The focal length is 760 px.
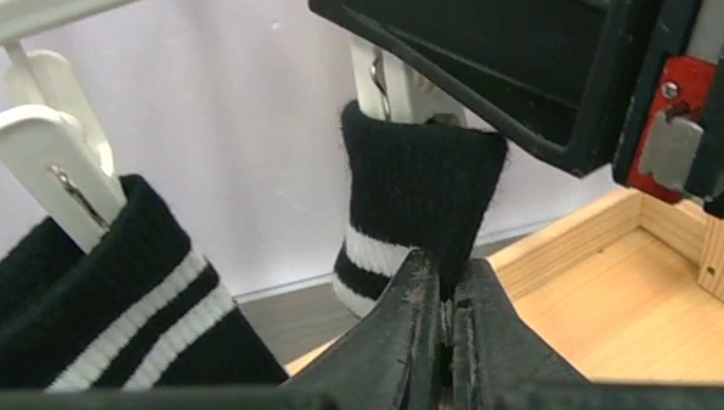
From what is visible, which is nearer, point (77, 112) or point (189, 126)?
point (77, 112)

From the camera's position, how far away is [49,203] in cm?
17.1

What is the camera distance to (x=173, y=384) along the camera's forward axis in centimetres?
19.0

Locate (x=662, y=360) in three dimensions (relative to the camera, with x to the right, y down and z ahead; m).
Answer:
(0.226, 0.117, 0.547)

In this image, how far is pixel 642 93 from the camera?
0.312ft

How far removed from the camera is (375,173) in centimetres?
15.8

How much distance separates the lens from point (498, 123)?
117 mm

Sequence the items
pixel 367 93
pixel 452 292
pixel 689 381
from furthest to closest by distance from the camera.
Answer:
pixel 689 381, pixel 367 93, pixel 452 292

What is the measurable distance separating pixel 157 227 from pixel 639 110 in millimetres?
118

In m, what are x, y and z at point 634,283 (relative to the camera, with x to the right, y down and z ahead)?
(0.229, 0.066, 0.611)

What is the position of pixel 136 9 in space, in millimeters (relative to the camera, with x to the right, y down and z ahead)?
(-155, -137, 545)

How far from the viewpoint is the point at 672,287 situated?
1.974 ft

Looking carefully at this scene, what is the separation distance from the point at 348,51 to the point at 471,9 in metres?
0.47

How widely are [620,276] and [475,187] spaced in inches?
20.33

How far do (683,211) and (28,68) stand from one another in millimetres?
558

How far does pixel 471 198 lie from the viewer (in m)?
0.15

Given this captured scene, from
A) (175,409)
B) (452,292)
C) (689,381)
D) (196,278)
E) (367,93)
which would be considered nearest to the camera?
(175,409)

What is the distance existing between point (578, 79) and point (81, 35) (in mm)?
503

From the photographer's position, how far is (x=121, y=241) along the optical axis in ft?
0.57

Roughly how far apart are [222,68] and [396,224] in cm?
45.0

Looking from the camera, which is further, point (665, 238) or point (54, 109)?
point (665, 238)

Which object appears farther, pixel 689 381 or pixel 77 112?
pixel 689 381

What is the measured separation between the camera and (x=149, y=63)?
56.9 centimetres
